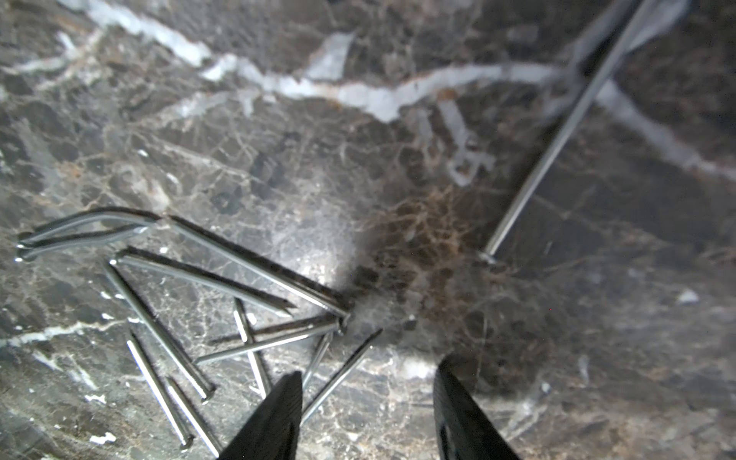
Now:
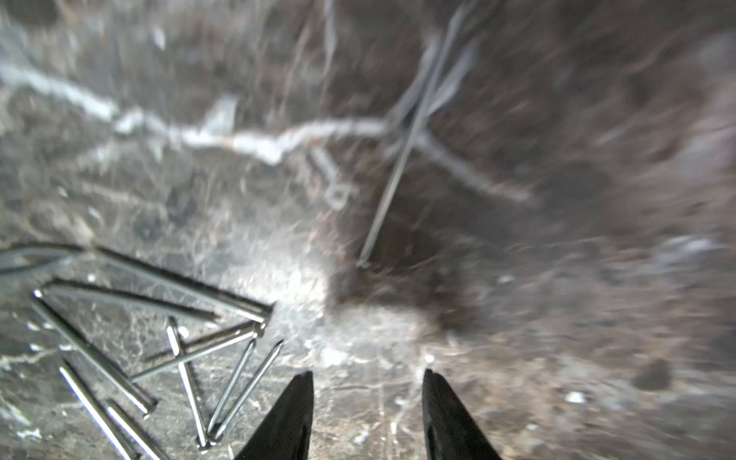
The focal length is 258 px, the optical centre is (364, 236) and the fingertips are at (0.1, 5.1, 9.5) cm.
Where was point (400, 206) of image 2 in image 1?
[551, 185]
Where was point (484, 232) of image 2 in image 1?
[672, 228]
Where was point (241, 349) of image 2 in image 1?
[312, 344]
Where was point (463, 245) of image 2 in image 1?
[635, 245]
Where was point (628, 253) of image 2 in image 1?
out of view
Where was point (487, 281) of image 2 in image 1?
[658, 298]
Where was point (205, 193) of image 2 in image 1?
[296, 158]
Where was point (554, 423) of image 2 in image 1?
out of view
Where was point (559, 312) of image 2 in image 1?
out of view
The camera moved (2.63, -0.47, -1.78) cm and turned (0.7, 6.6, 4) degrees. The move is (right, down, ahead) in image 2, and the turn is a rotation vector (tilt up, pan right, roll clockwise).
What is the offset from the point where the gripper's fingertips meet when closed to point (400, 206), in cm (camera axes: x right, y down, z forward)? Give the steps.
Match in image 1: (551, 185)
Lens distortion: small
With the camera's turn undone = (551, 185) rotated by (-0.7, -6.6, -4) degrees = (505, 181)
Disparity in x = 505 - 400 = 105 px
Pixels from centre = 505 - 364 = 141 px
Depth = (focal length · move right - pixels from centre · move ahead) / disparity = (258 · 2.63 - 141 · (-1.78)) / 105 = (678.54 - (-250.98)) / 105 = 929.52 / 105 = 8.9 cm
Right of the camera = (x - centre x) · depth / focal length = (400 - 364) · 8.9 / 258 = 1.2 cm
Down from the camera = (y - centre y) · depth / focal length = (206 - 236) · 8.9 / 258 = -1.0 cm
From the fingertips = (right, down, depth) - fingertips = (1.2, -1.0, 8.9) - (0.1, 5.1, 9.5) = (1.1, -6.1, -0.6) cm
Between the fingers? no
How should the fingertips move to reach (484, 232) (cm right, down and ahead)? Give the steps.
Match in image 1: (672, 228)
Lens distortion: small
With the camera's turn undone = (672, 228) rotated by (-0.7, -6.6, -4) degrees = (607, 214)
Disparity in x = 607 - 484 = 123 px
Pixels from centre = 607 - 364 = 243 px
Depth = (focal length · move right - pixels from centre · move ahead) / disparity = (258 · 2.63 - 243 · (-1.78)) / 123 = (678.54 - (-432.54)) / 123 = 1111.08 / 123 = 9.0 cm
Right of the camera = (x - centre x) · depth / focal length = (484 - 364) · 9.0 / 258 = 4.2 cm
Down from the camera = (y - centre y) · depth / focal length = (232 - 236) · 9.0 / 258 = -0.1 cm
From the fingertips = (right, down, depth) - fingertips = (4.2, -0.1, 9.0) - (0.1, 5.1, 9.5) = (4.1, -5.2, -0.5) cm
Between the fingers? no
